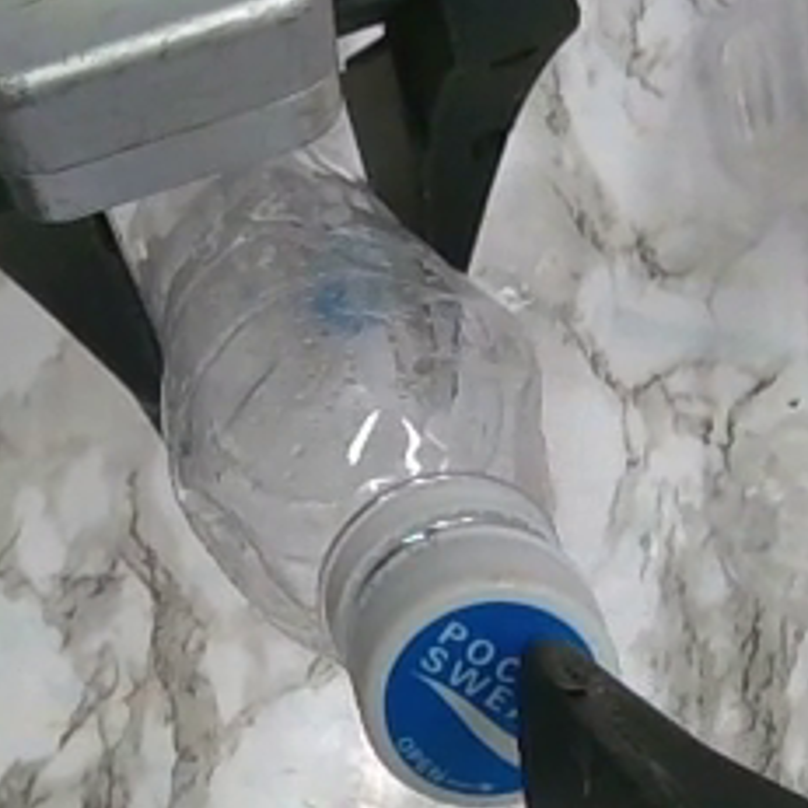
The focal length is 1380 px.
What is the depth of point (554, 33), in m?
0.208
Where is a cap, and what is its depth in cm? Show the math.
Position in the image: (452, 575)
Edge pixels: (356, 686), (589, 593)
Size in pixels = √((589 - 356)² + (686 - 593)²) = 251 px
Actual size ≈ 2.9 cm
Distance = focal length · actual size / size in pixels = 1380 · 2.9 / 251 = 15.9 cm
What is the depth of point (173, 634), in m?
0.405
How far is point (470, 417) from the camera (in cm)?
18.8
